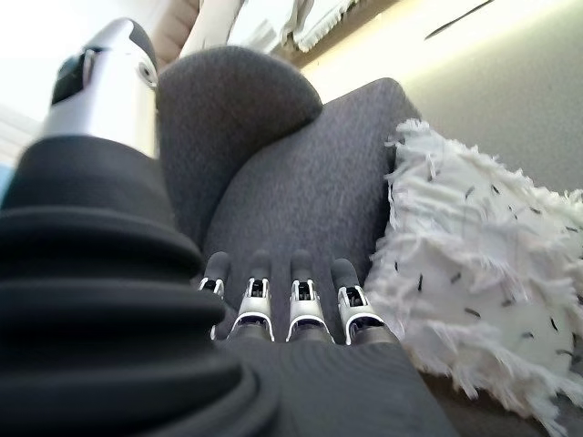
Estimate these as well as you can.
* **the spot at pixel <239, 209> compared to the cushion near <474, 283>, nearer:** the cushion near <474, 283>
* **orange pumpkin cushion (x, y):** no orange pumpkin cushion in this image
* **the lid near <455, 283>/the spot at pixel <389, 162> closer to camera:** lid not visible
* **the spot at pixel <342, 80> farther than the spot at pixel <415, 81> by:** 35.6 cm
